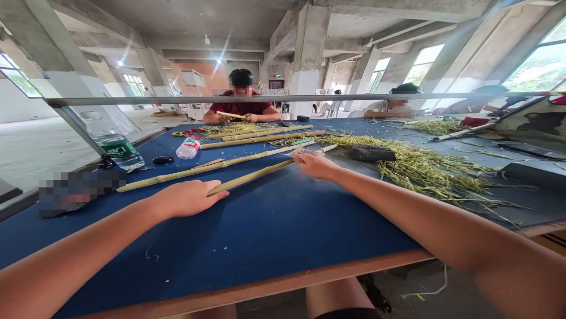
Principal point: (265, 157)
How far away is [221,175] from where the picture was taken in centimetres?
42.2

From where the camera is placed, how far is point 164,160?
0.497 meters

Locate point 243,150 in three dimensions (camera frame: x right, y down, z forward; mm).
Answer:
(-94, -41, 587)

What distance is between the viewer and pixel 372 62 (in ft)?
17.710

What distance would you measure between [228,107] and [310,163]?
44.47 inches

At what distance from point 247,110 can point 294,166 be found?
1.028 metres

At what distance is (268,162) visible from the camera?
487 millimetres

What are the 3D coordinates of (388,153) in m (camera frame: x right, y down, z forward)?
(0.427, -0.020, 0.485)

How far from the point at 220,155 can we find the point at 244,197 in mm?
290

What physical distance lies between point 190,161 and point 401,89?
2005 mm

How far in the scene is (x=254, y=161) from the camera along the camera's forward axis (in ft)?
1.608

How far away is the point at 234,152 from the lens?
1.867 feet

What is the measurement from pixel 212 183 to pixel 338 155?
0.466 meters

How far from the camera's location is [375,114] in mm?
1324

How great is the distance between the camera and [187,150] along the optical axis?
514 mm

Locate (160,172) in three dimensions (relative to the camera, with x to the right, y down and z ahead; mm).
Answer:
(-342, 60, 450)

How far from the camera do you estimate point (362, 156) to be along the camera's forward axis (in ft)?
1.618

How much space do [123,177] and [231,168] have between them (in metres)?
0.312
